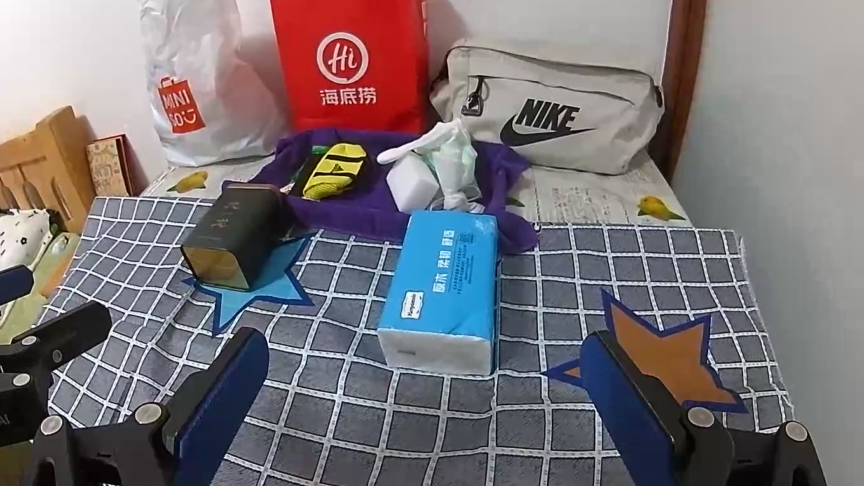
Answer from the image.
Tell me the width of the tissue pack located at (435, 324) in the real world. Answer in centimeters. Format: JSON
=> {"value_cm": 8.8}
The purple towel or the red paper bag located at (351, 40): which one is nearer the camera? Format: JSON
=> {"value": "purple towel"}
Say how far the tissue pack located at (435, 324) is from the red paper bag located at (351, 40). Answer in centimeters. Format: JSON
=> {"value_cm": 45.4}
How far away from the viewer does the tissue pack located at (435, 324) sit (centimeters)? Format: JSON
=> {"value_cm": 29.0}
